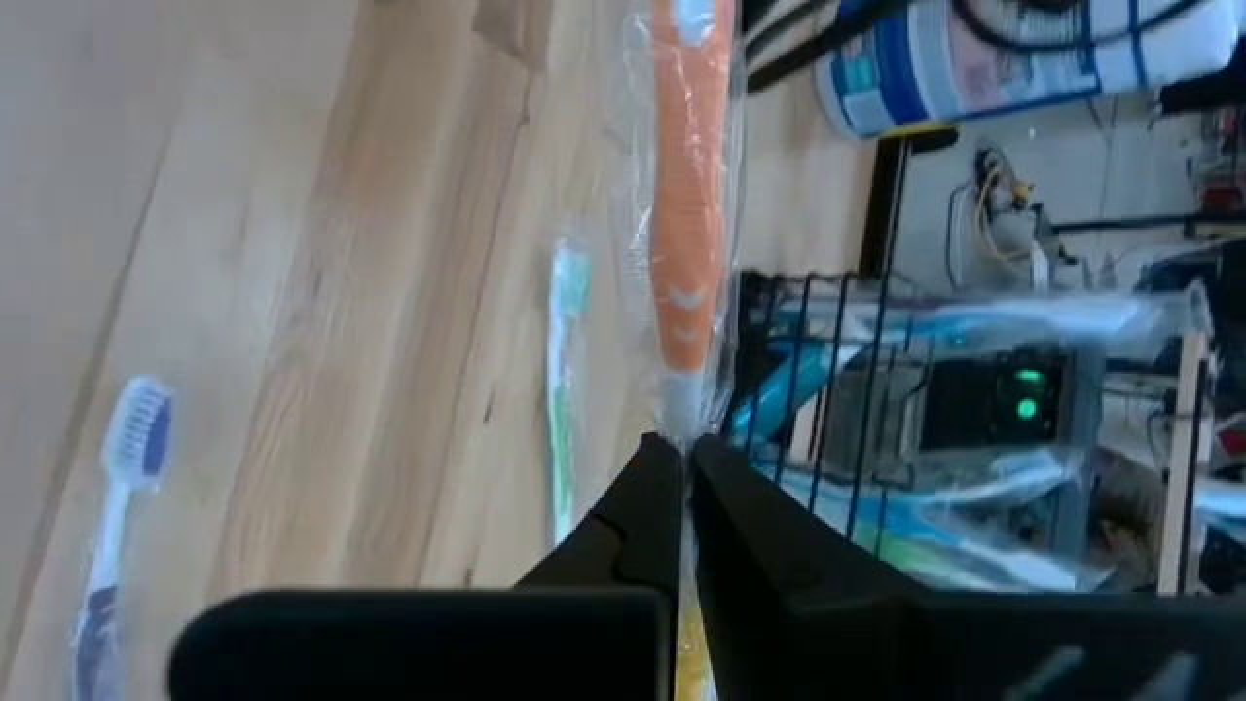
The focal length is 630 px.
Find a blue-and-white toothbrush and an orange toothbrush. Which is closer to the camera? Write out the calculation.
Blue-and-white toothbrush: at (137, 439), depth: about 19.2 cm
Orange toothbrush: at (694, 215), depth: about 10.4 cm
Comparison: 10.4 < 19.2
Closer to the camera: orange toothbrush
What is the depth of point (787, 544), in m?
0.067
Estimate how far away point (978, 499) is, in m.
0.338
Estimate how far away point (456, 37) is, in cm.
26.3
